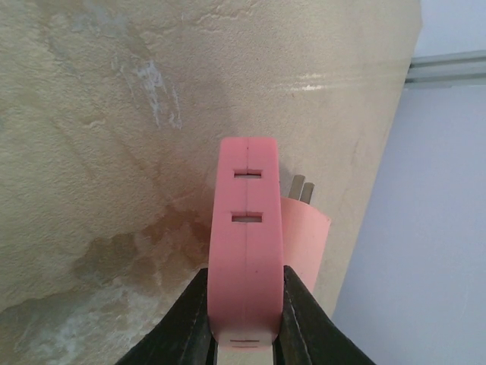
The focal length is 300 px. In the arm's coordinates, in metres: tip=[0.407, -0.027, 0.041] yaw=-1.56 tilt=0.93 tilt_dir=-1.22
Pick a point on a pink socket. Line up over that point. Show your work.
Pink socket: at (245, 279)
Spot straight below the gripper: (180, 257)
Gap right in the image ≈ -0.023 m (measured parallel to the ground, though from here the point appears right of the landing spot)
Gap up in the image ≈ 0.018 m (measured parallel to the ground, though from here the point appears below the landing spot)
Image right, in the arm's axes = (cos(yaw), sin(yaw)) = (cos(-1.56), sin(-1.56)) = (0.011, -1.000)
Image up, in the arm's axes = (-sin(yaw), cos(yaw)) = (1.000, 0.011)
Move = gap right × image right + gap up × image up = -0.023 × (0.011, -1.000) + 0.018 × (1.000, 0.011) = (0.018, 0.023) m
Target = tip + move = (0.407, -0.027) + (0.018, 0.023) = (0.425, -0.004) m
Distance to move = √(0.018² + 0.023²) = 0.029 m
Already lined up (within 0.02 m)? 0.029 ≥ 0.02, so no
